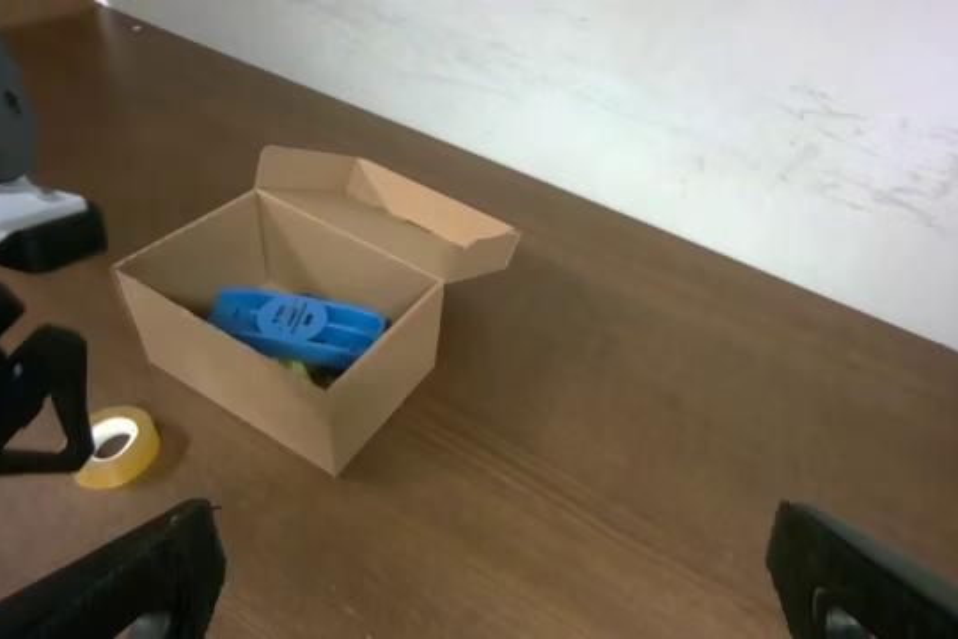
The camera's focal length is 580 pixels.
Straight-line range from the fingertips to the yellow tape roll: 39.8 centimeters.
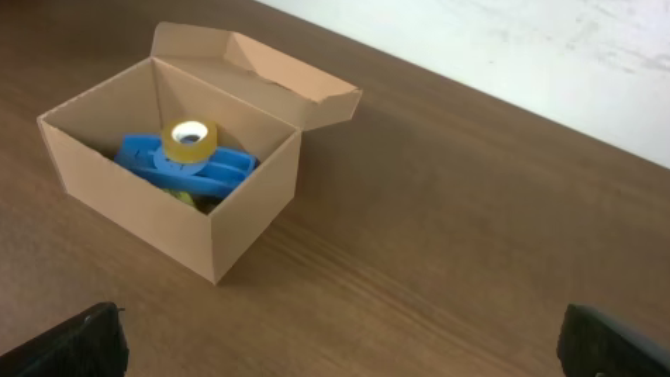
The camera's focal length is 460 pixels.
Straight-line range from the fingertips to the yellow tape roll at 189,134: 42.2 centimeters.
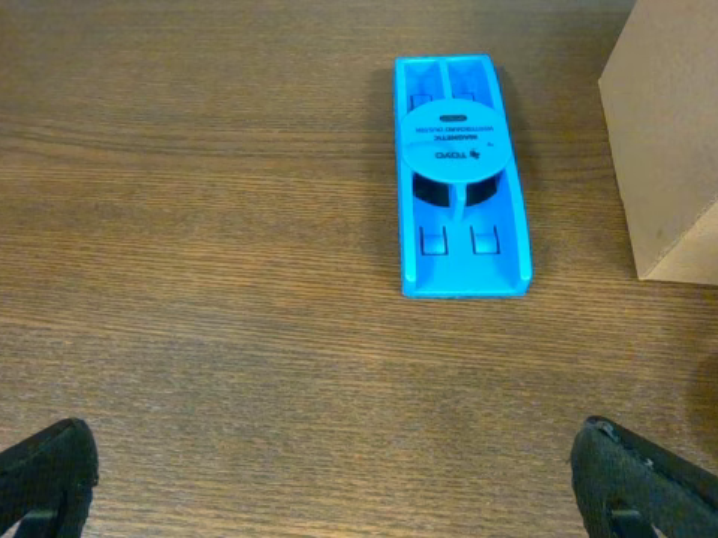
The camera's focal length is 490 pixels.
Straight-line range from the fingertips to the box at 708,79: 18.4 centimeters.
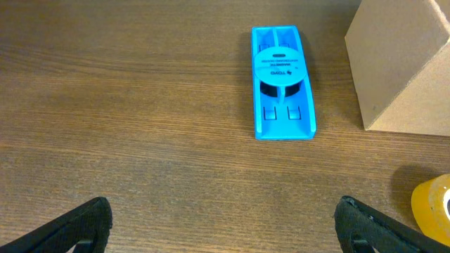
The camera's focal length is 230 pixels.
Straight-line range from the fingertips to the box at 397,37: 18.4 centimeters.
